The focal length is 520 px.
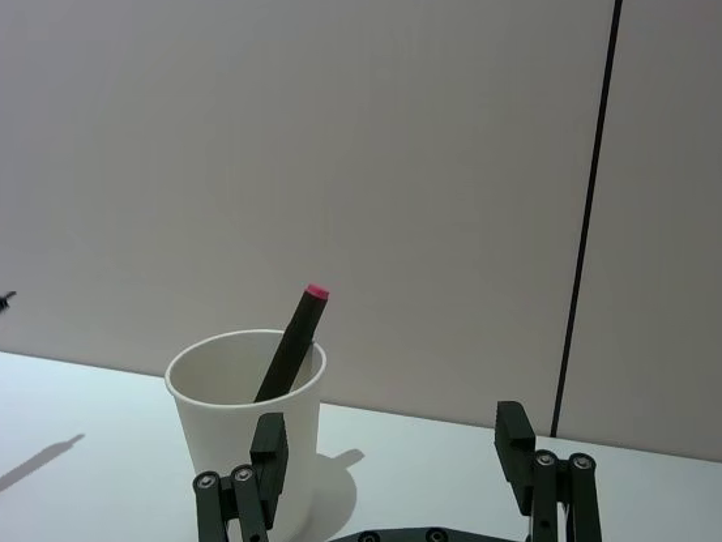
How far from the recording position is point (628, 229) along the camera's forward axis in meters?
0.327

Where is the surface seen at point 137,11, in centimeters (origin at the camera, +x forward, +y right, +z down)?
(37.3, -16.0, -18.7)

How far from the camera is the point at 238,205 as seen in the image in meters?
0.408

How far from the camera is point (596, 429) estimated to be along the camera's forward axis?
38.7cm

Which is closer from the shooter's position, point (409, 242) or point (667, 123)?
point (667, 123)

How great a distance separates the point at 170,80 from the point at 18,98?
14.5 centimetres

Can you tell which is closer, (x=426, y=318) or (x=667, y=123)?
(x=667, y=123)

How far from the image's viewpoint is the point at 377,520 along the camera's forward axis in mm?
332

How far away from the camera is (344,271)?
40.2 centimetres

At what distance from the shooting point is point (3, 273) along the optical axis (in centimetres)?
50.6

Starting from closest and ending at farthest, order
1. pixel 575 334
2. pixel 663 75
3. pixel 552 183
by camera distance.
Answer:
1. pixel 663 75
2. pixel 552 183
3. pixel 575 334

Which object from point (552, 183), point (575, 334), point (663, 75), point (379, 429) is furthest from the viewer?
point (379, 429)

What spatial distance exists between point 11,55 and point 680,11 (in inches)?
18.77

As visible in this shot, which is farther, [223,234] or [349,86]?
[223,234]

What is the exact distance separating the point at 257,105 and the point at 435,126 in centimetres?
13.0

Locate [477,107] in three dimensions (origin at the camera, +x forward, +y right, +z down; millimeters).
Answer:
(328, 75, -105)

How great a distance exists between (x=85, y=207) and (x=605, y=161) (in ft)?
1.360

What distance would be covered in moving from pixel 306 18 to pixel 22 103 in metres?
0.259

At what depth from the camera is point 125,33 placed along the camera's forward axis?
0.382 meters

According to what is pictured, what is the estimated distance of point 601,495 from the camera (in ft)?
1.103

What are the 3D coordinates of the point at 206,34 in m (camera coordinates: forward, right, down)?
(0.364, -0.108, -0.167)

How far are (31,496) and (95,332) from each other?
172 millimetres

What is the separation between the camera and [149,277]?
1.508 feet
